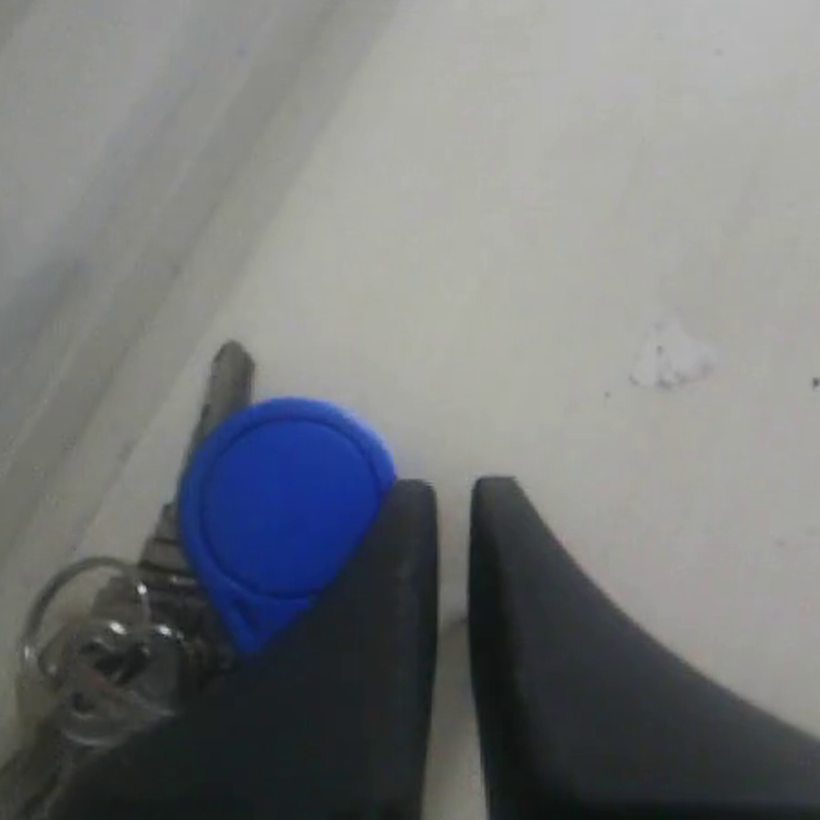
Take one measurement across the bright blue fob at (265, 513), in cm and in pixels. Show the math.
Physical size ≈ 3.2 cm
Endpoints: (198, 581), (359, 420)
Size in pixels = √((359 - 198)² + (581 - 420)²) = 228 px
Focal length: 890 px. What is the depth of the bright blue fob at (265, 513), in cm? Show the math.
Depth = focal length · physical size / size in pixels = 890 · 3.2 / 228 = 12.5 cm
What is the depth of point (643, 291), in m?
0.14
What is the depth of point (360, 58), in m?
0.15
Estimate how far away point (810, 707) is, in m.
0.12
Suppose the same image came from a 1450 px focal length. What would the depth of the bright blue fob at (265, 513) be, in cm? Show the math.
Depth = focal length · physical size / size in pixels = 1450 · 3.2 / 228 = 20.4 cm
